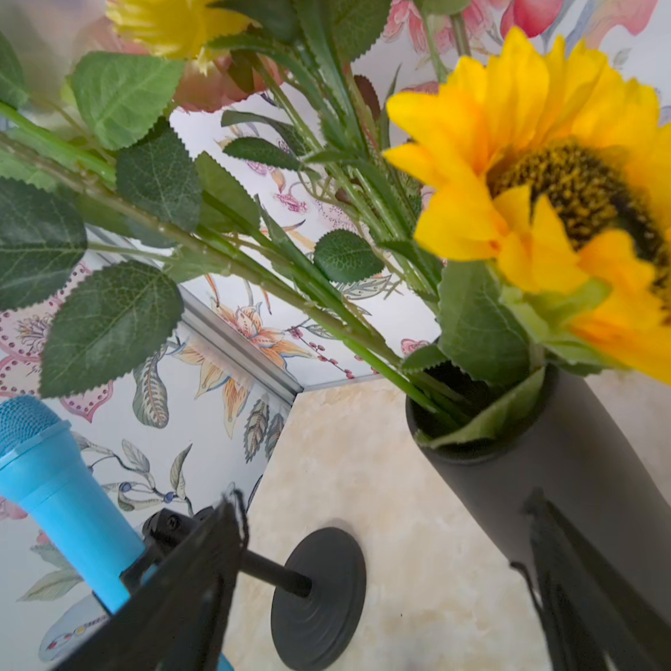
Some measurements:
Query: Do we move right or left to line up with the yellow sunflower at <159, 12>?
Result: Left, I think.
Query: how far from the black vase are the gripper tips right now
Result: 7.9 cm, roughly.
Query: Please report the up or down distance, in the wrist camera image, between the gripper's pointing line and the yellow sunflower at <159, 12>.
Result: That's 10.6 cm up, gripper frame.
Query: How much does the wrist need to advance for the fingertips to be even with the yellow sunflower at <159, 12>?
Result: I'd say 5.1 cm.
